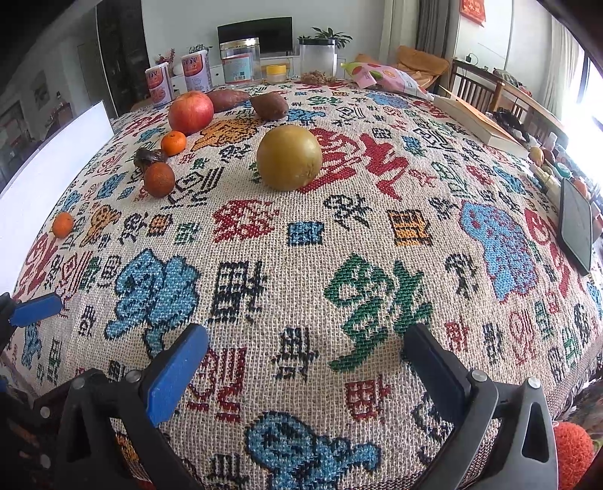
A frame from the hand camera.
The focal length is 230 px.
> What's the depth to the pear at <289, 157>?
Approximately 14.4 cm.
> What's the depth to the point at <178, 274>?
Approximately 12.9 cm.
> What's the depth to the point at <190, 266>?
Approximately 13.2 cm.
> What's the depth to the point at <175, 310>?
Approximately 11.5 cm.
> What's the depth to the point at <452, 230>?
Approximately 14.9 cm.
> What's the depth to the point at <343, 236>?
Approximately 14.5 cm.
